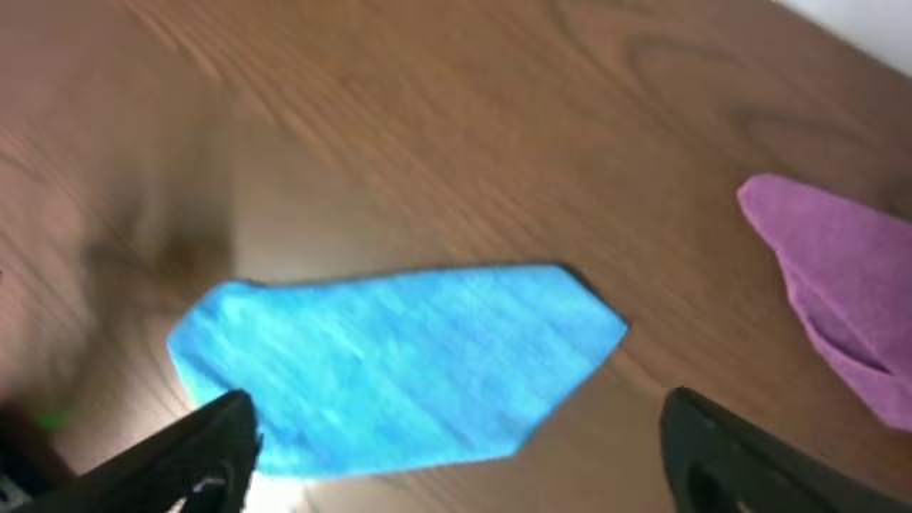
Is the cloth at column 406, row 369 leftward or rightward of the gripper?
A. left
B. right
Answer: A. left
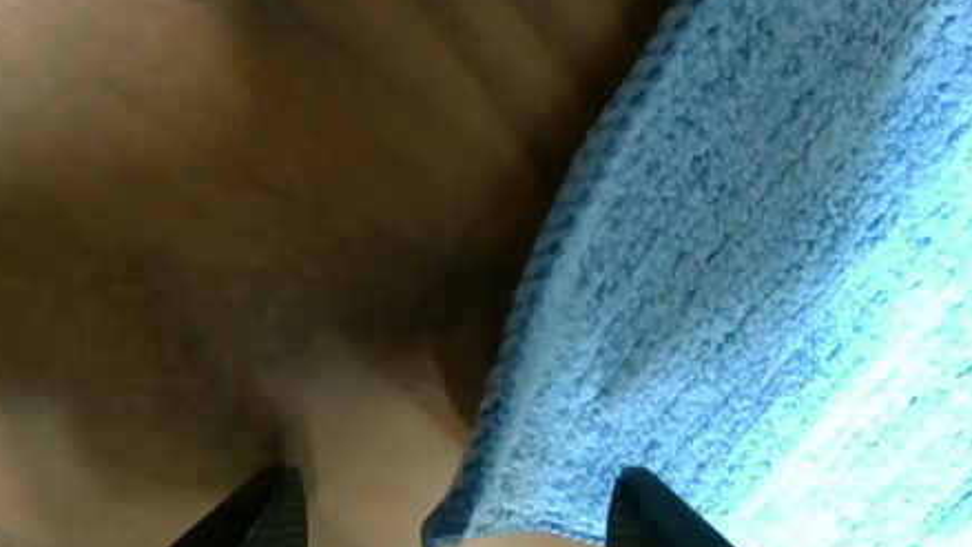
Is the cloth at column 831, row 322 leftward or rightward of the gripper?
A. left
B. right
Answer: B. right
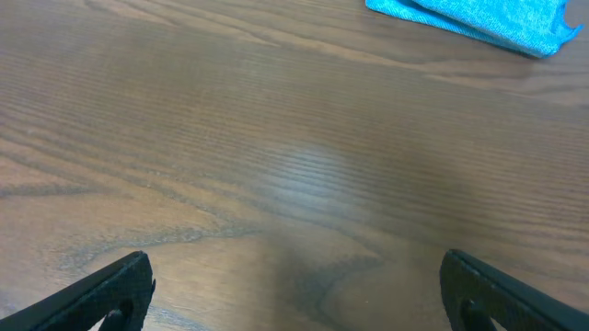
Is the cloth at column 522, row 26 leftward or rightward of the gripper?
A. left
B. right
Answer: B. right
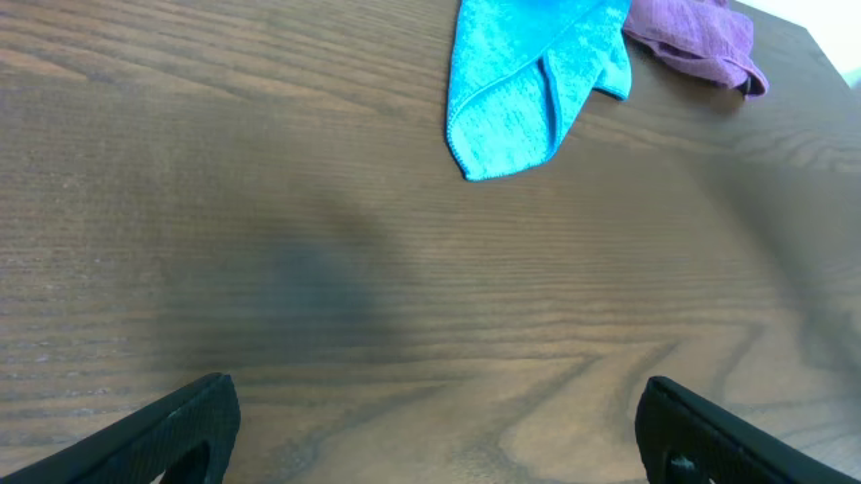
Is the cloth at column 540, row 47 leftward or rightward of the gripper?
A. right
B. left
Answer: A. right
